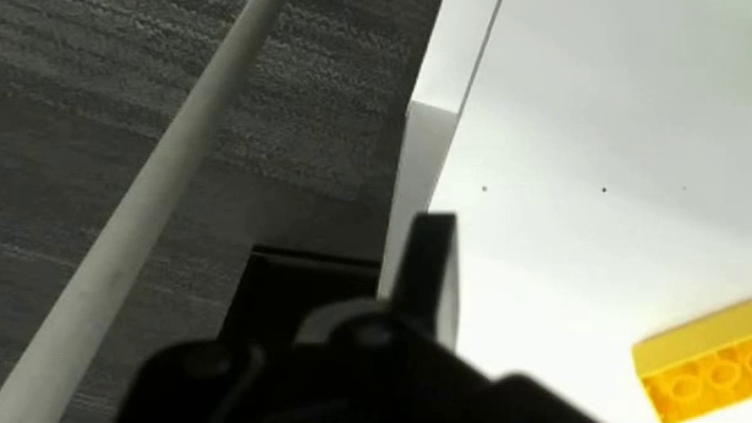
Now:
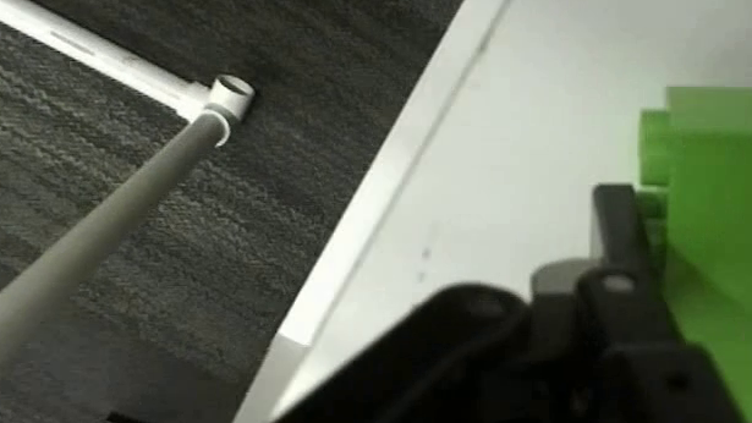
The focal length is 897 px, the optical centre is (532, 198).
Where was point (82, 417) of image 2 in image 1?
[230, 253]
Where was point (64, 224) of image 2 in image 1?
[176, 86]
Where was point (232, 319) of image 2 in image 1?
[340, 144]
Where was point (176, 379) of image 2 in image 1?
[303, 206]
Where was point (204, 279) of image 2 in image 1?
[308, 112]
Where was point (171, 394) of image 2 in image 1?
[302, 219]
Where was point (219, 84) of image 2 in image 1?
out of view
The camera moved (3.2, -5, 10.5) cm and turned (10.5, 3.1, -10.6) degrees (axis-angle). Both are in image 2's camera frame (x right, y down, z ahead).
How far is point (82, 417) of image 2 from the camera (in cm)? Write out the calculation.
Same point in image 1: (230, 253)
Lens distortion: small
With the camera's turn undone = (230, 253) rotated by (-10.5, -3.1, 10.6) degrees = (147, 359)
Disparity in x = 147 − 82 = 65 px
Pixels from centre = 147 − 532 = -385 px
Depth = (focal length × move right − pixels from centre × move ahead) / disparity = (897 × 3.2 − (-385) × 10.5) / 65 = (2870.4 − (-4042.5)) / 65 = 6912.9 / 65 = 106.4 cm
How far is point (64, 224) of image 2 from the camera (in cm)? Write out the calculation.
Same point in image 1: (176, 86)
Lens distortion: small
With the camera's turn undone = (176, 86) rotated by (-10.5, -3.1, 10.6) degrees = (136, 181)
Disparity in x = 136 − 64 = 72 px
Pixels from centre = 136 − 532 = -396 px
Depth = (focal length × move right − pixels from centre × move ahead) / disparity = (897 × 3.2 − (-396) × 10.5) / 72 = (2870.4 − (-4158)) / 72 = 7028.4 / 72 = 97.6 cm
